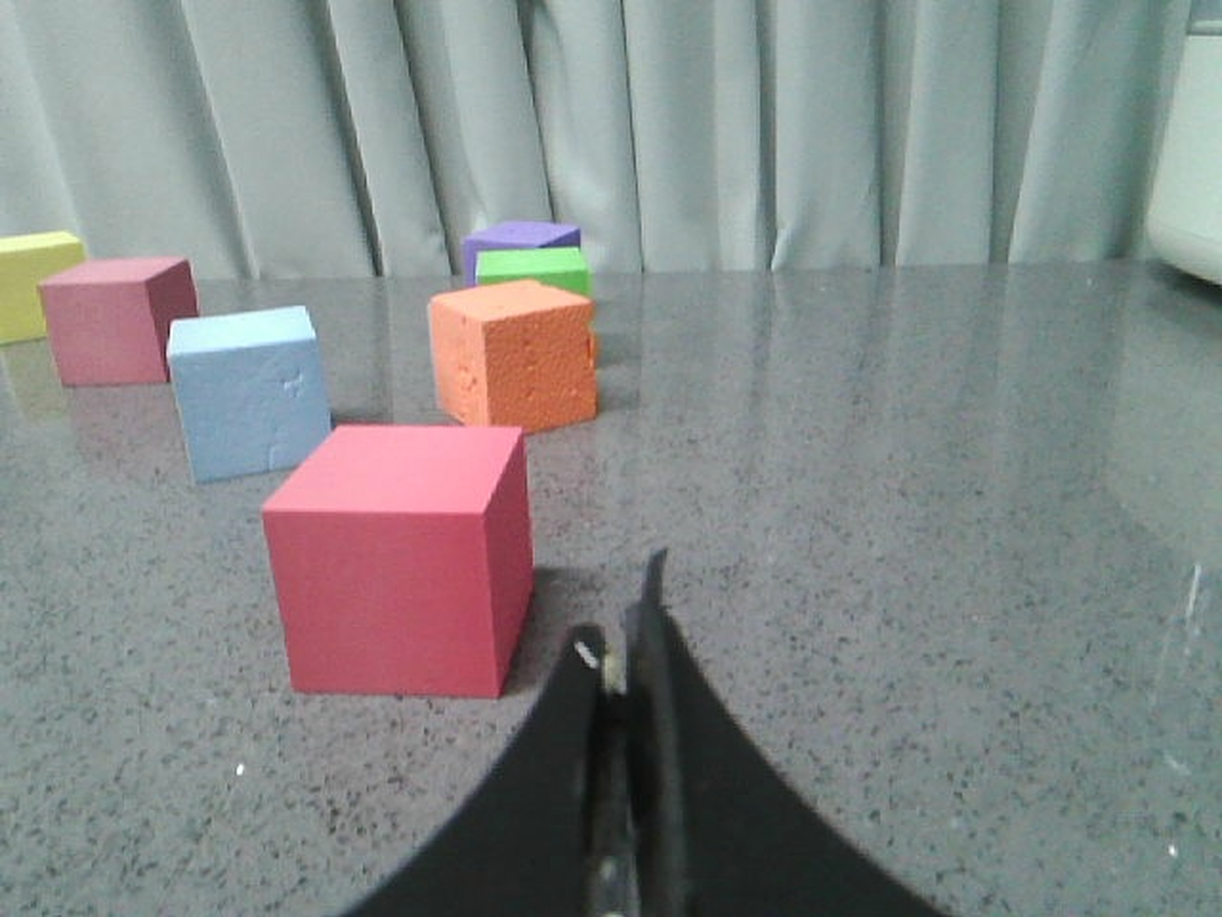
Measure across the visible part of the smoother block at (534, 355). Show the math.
Physical size ~ 8.1 cm
Opposite edges: (433, 360), (592, 353)
Size in the image = sqrt((592 - 433)**2 + (360 - 353)**2) = 159 px
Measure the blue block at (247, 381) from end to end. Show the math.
Physical size ~ 7.6 cm
Opposite edges: (236, 313), (263, 470)
Size in the image = sqrt((263 - 236)**2 + (470 - 313)**2) = 159 px
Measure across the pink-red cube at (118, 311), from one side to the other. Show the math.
Physical size ~ 7.6 cm
Opposite edges: (116, 258), (121, 382)
Size in the image = sqrt((121 - 116)**2 + (382 - 258)**2) = 124 px
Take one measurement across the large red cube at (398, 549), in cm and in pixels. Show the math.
Physical size ~ 8.2 cm
Opposite edges: (398, 426), (398, 692)
Size in the image = 692 - 426 = 266 px
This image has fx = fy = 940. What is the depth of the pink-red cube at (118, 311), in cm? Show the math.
Distance = focal length * physical size / size in the image = 940 * 7.6 / 124 = 57.6 cm
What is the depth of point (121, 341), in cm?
53.2
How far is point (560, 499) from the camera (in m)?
0.39
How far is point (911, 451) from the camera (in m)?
0.42
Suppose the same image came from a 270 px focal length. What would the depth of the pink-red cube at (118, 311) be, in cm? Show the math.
Distance = focal length * physical size / size in the image = 270 * 7.6 / 124 = 16.5 cm
